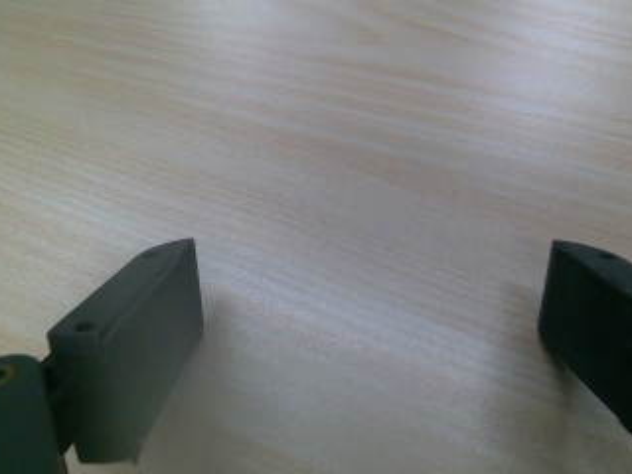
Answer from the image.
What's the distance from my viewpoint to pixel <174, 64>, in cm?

14.8 cm

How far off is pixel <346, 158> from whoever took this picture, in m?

0.126 m

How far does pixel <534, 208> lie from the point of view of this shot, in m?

0.115 m

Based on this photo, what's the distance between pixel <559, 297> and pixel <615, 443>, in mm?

37 mm

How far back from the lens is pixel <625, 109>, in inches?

5.2 in

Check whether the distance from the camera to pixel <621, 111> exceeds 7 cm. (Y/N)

Y

